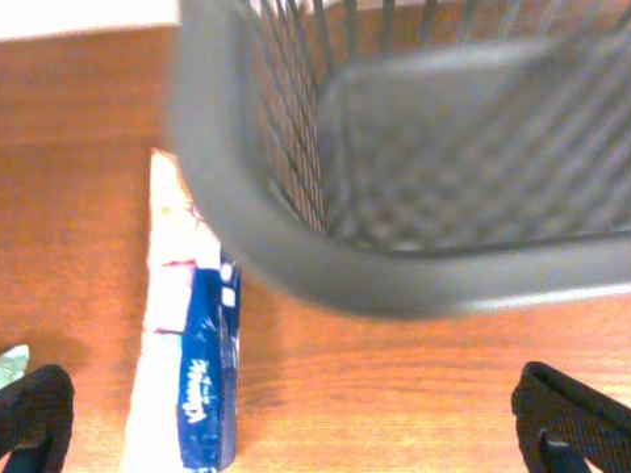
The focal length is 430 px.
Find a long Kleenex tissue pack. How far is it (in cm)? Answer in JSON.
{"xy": [182, 418], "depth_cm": 31.6}
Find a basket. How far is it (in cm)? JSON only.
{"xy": [456, 155], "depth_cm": 38.8}
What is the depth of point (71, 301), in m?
0.413
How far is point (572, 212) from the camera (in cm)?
36.5
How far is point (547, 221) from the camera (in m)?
0.364
